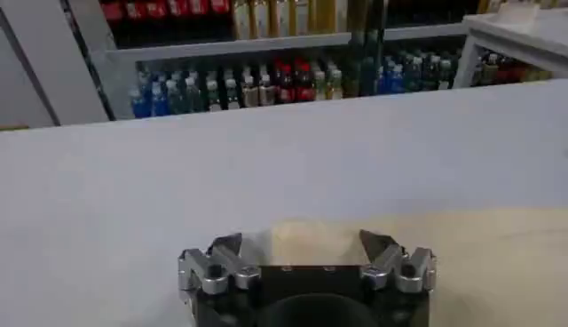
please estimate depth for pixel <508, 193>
10.4 inches
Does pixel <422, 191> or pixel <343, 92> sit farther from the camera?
pixel <343, 92>
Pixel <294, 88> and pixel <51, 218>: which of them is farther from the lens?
pixel <294, 88>
